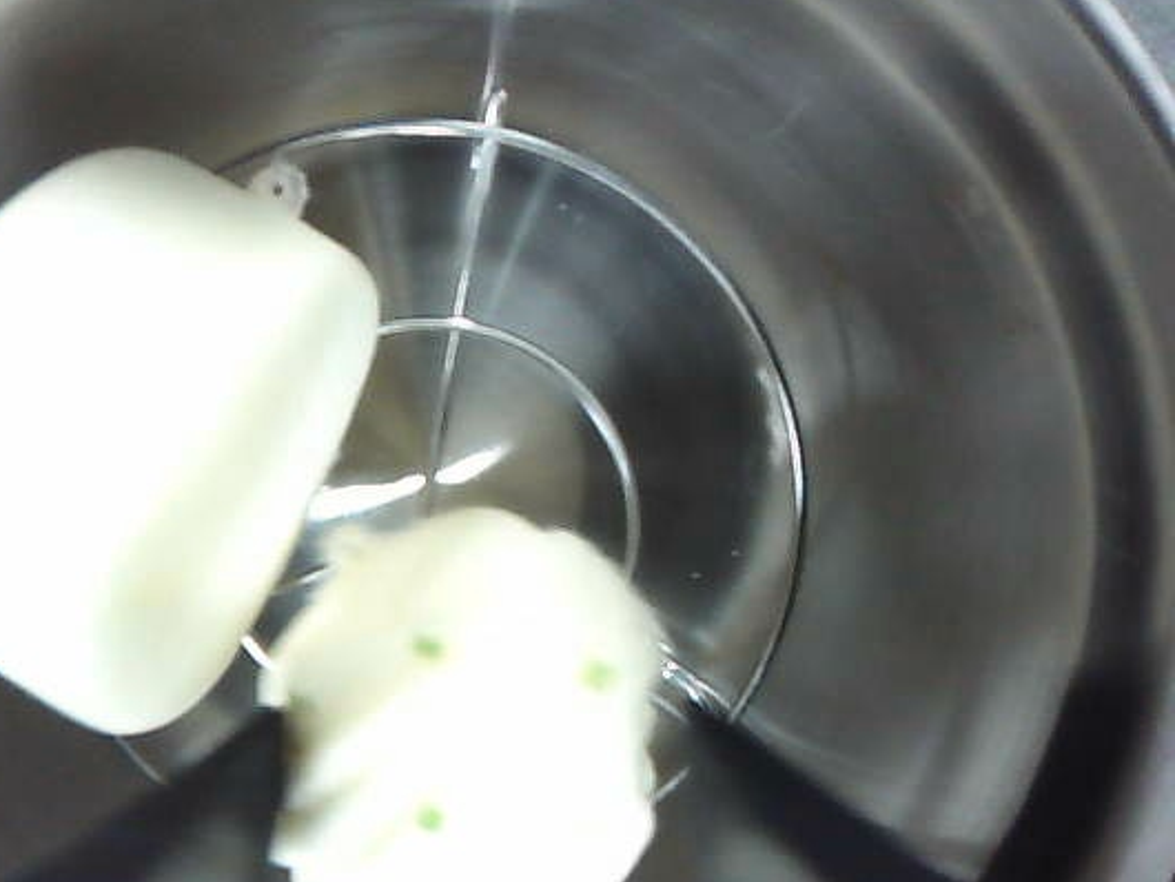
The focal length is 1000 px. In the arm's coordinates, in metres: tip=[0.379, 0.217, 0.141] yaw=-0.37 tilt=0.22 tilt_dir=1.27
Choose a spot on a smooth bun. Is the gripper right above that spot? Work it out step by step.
Smooth bun: at (114, 435)
Spot straight below the gripper: (491, 737)
Gap right in the image ~ -0.036 m
Gap up in the image ~ 0.038 m
Image right, in the arm's axes = (cos(yaw), sin(yaw)) = (cos(-0.37), sin(-0.37)) = (0.932, -0.362)
Image up, in the arm's axes = (-sin(yaw), cos(yaw)) = (0.362, 0.932)
Move = gap right * image right + gap up * image up = -0.036 * (0.932, -0.362) + 0.038 * (0.362, 0.932) = (-0.020, 0.048) m
Goal = tip + move = (0.379, 0.217) + (-0.020, 0.048) = (0.359, 0.265) m
Distance to move = sqrt((-0.020)**2 + 0.048**2) = 0.052 m
Lined up (within 0.02 m)? 0.052 >= 0.02, so no
